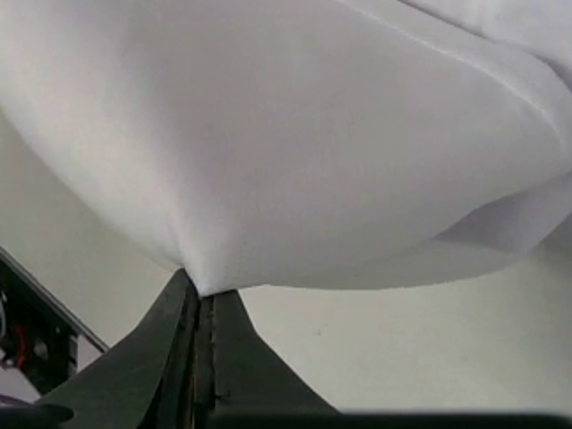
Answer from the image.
Is it more than 10 centimetres from the camera to the point at (270, 159)?
=> Yep
Give the 3D distance separating the point at (438, 366) and the point at (166, 205). Roughly is fine.
=> ~23 centimetres
What's the range from the camera to the point at (539, 406)? Roughly is fine.
=> ~30 centimetres
Which is farther out, the point at (99, 152) or the point at (537, 304)?
=> The point at (537, 304)
